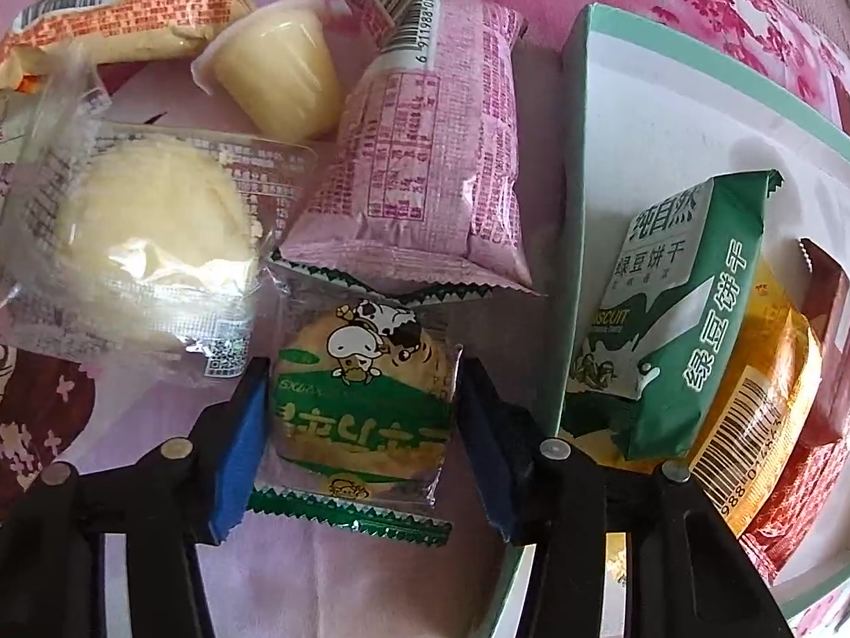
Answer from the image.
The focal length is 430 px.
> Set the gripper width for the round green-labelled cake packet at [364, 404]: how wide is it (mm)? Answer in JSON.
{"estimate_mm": 46}
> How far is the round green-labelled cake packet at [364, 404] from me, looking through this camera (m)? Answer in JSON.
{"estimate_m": 0.100}
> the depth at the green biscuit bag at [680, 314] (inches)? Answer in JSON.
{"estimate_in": 3.0}
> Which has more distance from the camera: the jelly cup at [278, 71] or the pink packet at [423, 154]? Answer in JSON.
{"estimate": "jelly cup"}
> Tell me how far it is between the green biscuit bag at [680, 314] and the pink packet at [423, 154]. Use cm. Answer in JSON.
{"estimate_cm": 7.1}
